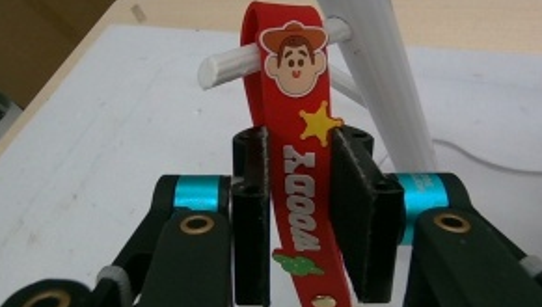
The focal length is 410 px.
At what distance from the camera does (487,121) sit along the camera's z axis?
0.23 m

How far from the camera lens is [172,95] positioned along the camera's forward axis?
38.6cm

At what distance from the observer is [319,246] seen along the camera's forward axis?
0.368 feet

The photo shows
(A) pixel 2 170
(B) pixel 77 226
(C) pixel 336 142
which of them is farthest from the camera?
(A) pixel 2 170

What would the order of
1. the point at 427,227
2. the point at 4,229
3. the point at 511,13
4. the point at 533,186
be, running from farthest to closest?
1. the point at 4,229
2. the point at 511,13
3. the point at 533,186
4. the point at 427,227

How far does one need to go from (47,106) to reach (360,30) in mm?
491

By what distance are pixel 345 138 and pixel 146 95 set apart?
1.151 ft

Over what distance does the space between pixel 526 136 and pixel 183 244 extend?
0.21m

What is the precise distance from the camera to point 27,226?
0.38 meters

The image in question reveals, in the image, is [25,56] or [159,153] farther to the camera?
[25,56]

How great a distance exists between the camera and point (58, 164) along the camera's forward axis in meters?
0.41

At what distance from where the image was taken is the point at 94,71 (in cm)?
49.2

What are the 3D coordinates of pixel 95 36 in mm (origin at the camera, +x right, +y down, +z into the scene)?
(-257, -172, 580)

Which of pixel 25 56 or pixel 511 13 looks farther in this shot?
pixel 25 56

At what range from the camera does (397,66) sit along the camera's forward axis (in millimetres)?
138

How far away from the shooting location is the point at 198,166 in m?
0.32

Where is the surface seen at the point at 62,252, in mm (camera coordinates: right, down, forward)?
(-177, 84, 337)

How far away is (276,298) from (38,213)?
0.28 meters

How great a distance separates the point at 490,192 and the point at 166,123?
266mm

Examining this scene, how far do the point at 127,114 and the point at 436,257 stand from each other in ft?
1.27

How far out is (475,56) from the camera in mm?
260

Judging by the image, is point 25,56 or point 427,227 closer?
point 427,227

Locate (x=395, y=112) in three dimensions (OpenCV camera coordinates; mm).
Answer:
(47, -16, 155)
